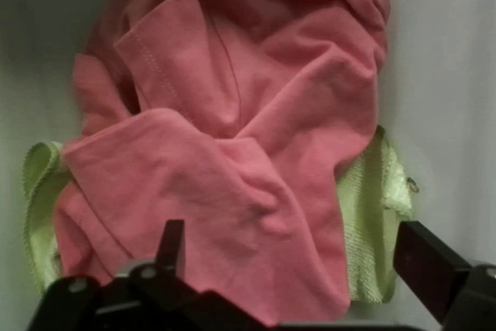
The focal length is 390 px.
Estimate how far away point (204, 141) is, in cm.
17.8
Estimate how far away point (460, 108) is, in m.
0.17
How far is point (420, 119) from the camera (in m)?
0.20
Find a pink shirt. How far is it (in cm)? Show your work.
Pixel: (226, 69)
Endpoints: (83, 121), (353, 158)
Size in the image = √((353 − 83)² + (158 − 121)²) = 273 px
Real size ≈ 15.5 cm
Distance from the camera = focal length × real size ÷ size in the image = 390 × 15.5 ÷ 273 = 22.1 cm
